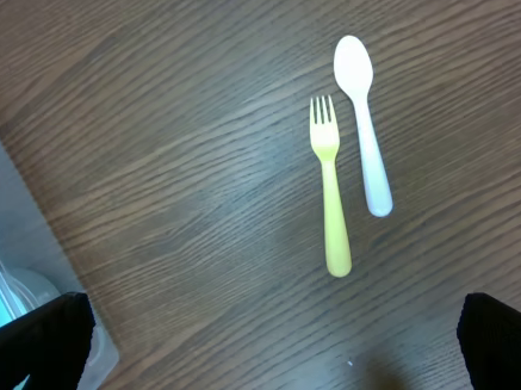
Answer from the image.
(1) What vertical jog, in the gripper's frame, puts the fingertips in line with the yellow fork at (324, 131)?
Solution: 1.5in down
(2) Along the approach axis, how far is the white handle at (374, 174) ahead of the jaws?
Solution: 9.4in
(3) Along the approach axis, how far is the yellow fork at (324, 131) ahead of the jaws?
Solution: 10.2in
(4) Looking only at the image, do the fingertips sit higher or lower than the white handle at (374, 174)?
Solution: Lower
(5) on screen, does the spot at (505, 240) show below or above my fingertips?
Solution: Above
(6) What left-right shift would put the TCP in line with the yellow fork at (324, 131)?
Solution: 1.9in right
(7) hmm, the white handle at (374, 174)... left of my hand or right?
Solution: Right
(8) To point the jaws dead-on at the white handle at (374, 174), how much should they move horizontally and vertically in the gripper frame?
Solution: 3.6in right, 2.8in down
